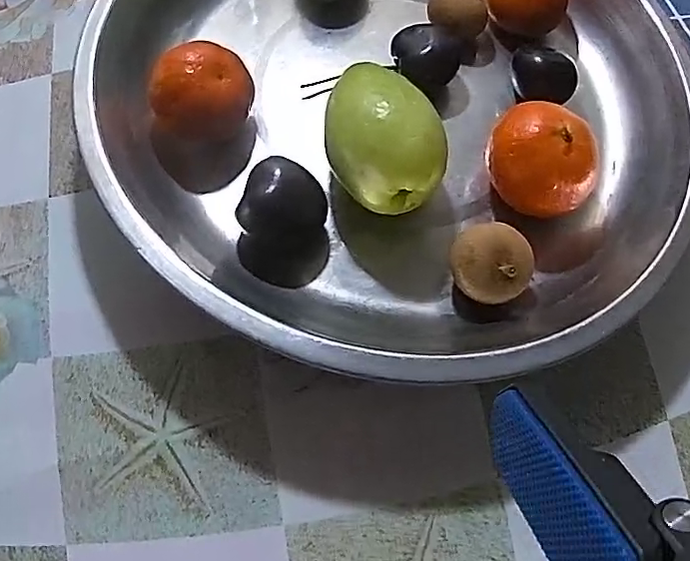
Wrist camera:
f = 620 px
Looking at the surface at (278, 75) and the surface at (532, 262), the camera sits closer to the surface at (532, 262).
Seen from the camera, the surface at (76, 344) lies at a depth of 7 inches.
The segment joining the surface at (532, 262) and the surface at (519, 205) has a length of 1 inch.
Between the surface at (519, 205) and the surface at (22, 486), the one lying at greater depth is the surface at (519, 205).
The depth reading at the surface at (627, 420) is 7 inches.
